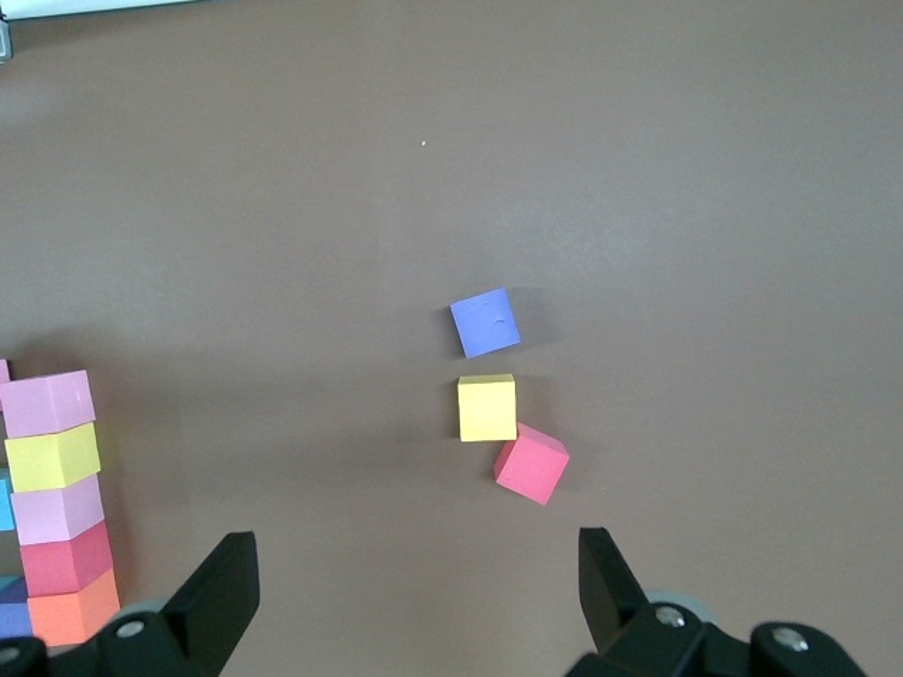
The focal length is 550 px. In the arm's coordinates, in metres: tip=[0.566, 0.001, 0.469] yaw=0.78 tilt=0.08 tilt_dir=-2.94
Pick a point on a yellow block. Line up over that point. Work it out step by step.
Yellow block: pixel (487, 402)
Spot straight below the gripper: (470, 363)
Error right in the image ≈ 0.020 m
Error up in the image ≈ -0.035 m
Image right, in the arm's axes = (cos(yaw), sin(yaw)) = (cos(0.78), sin(0.78)) = (0.711, 0.703)
Image up, in the arm's axes = (-sin(yaw), cos(yaw)) = (-0.703, 0.711)
Move = error right * image right + error up * image up = 0.020 * (0.711, 0.703) + (-0.035) * (-0.703, 0.711) = (0.039, -0.011) m
Goal = tip + move = (0.566, 0.001) + (0.039, -0.011) = (0.605, -0.010) m
Length of the move = sqrt(0.039^2 + (-0.011)^2) = 0.041 m
Lined up before moving (within 0.02 m)? 0.041 >= 0.02, so no
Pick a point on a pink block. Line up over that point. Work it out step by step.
Pink block: pixel (531, 464)
Spot straight below the gripper: (470, 363)
Error right in the image ≈ 0.066 m
Error up in the image ≈ -0.104 m
Image right, in the arm's axes = (cos(yaw), sin(yaw)) = (cos(0.78), sin(0.78)) = (0.711, 0.703)
Image up, in the arm's axes = (-sin(yaw), cos(yaw)) = (-0.703, 0.711)
Move = error right * image right + error up * image up = 0.066 * (0.711, 0.703) + (-0.104) * (-0.703, 0.711) = (0.120, -0.028) m
Goal = tip + move = (0.566, 0.001) + (0.120, -0.028) = (0.686, -0.027) m
Length of the move = sqrt(0.120^2 + (-0.028)^2) = 0.123 m
Lined up before moving (within 0.02 m)? 0.123 >= 0.02, so no
